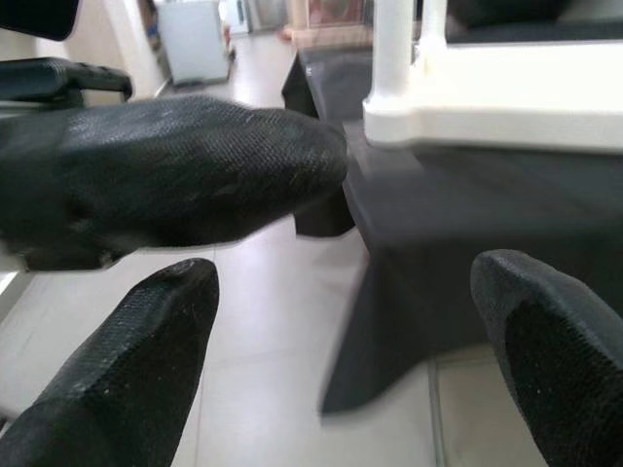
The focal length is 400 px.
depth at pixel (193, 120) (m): 0.067
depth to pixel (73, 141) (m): 0.073
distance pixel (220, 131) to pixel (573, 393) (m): 0.071
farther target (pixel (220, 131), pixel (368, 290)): pixel (368, 290)
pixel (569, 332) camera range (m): 0.064
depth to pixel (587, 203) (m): 0.253
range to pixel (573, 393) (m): 0.062
